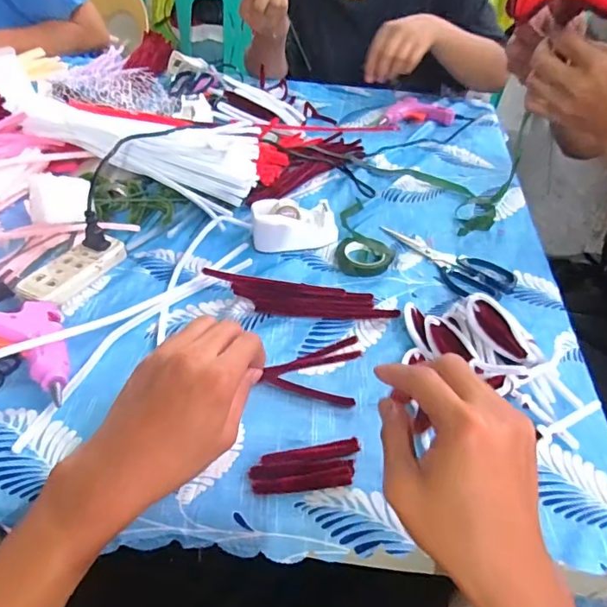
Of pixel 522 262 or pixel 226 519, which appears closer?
pixel 226 519

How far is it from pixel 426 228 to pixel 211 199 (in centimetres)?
28.2

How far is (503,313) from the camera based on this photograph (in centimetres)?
43.2

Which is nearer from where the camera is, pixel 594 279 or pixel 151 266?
pixel 151 266

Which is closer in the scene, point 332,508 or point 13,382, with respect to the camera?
point 332,508

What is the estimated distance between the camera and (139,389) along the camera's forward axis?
0.327 m

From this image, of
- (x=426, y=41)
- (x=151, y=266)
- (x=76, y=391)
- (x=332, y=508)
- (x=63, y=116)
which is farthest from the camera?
(x=426, y=41)

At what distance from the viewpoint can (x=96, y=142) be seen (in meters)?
0.639

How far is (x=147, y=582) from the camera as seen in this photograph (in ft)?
1.586

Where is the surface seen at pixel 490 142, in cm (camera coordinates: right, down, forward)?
(33.3, -28.6, 83.5)

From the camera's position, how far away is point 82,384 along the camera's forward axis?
42.6 cm

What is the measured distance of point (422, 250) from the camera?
1.920 feet

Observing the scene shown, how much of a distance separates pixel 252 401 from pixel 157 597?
0.235 meters

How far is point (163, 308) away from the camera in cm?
49.3

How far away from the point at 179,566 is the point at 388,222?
18.24 inches

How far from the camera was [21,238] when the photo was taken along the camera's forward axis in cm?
57.4

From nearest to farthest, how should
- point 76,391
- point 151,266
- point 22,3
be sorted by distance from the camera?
point 76,391, point 151,266, point 22,3

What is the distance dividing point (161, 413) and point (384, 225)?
0.414m

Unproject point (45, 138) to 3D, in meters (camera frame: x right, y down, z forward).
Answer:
(-0.336, -0.216, 0.652)

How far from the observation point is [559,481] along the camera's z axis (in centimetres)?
36.3

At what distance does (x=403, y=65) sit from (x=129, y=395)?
68.8 cm

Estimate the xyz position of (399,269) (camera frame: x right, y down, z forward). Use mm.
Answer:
(113, -39, 558)

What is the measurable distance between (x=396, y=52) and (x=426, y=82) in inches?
14.01
